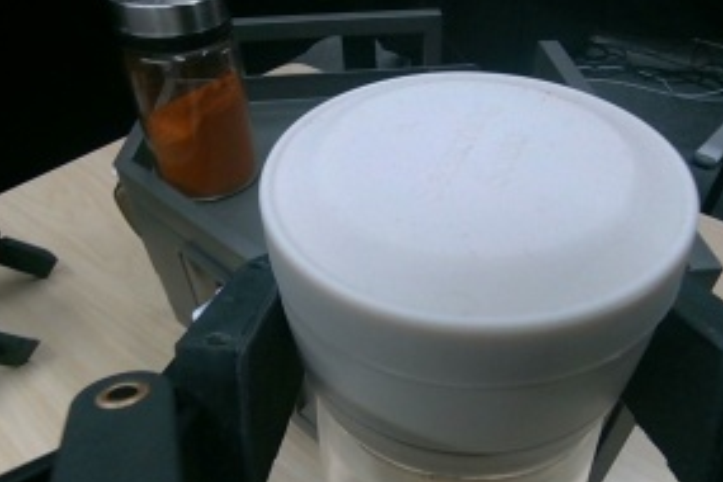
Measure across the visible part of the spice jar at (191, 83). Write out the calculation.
Real size: about 5.1 cm
Edges: (135, 98), (238, 72)
Size in the image = sqrt((238 - 135)^2 + (98 - 72)^2) = 106 px
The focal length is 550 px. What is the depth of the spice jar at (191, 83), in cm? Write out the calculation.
Distance = focal length * real size / size in the image = 550 * 5.1 / 106 = 26.5 cm
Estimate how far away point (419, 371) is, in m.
0.061
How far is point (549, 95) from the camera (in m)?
0.086
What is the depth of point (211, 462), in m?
0.072
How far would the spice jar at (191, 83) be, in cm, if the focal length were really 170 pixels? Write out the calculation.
Distance = focal length * real size / size in the image = 170 * 5.1 / 106 = 8.2 cm
